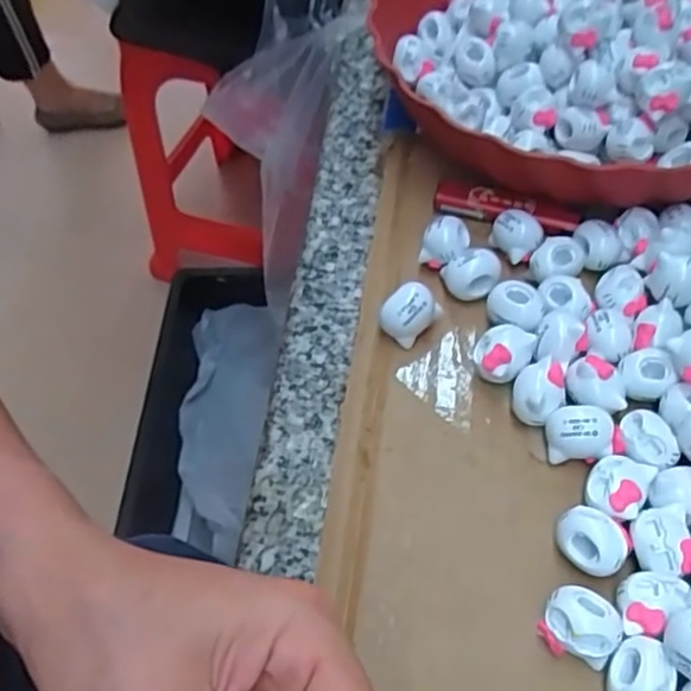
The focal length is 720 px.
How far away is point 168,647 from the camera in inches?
7.40

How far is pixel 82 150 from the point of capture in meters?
1.559

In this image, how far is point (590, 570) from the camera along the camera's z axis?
0.801 feet

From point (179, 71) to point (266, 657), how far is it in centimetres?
94.5

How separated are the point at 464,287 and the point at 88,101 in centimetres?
140.7

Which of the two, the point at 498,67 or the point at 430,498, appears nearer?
the point at 430,498

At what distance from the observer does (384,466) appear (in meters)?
0.289

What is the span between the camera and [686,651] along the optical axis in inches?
8.16

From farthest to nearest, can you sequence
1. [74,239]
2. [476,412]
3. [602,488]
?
[74,239] > [476,412] > [602,488]

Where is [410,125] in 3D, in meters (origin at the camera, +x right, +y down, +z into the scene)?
(0.037, -0.122, 0.404)

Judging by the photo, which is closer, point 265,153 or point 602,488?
point 602,488

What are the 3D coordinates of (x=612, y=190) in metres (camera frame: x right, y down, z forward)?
(0.123, -0.071, 0.324)

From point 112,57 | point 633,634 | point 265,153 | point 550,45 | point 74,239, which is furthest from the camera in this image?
point 112,57

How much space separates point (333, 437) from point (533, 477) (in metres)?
0.085

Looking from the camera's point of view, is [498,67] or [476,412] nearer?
[476,412]

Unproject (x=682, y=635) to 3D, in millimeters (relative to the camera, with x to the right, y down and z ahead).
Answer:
(106, 91, 212)

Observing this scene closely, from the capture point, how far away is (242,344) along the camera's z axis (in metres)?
1.171

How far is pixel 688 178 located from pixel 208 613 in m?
0.268

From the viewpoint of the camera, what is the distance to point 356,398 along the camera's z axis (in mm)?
307

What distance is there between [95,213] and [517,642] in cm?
152.1

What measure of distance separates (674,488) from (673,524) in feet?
0.045

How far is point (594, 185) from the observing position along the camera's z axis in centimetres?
32.4

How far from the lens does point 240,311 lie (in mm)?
1150
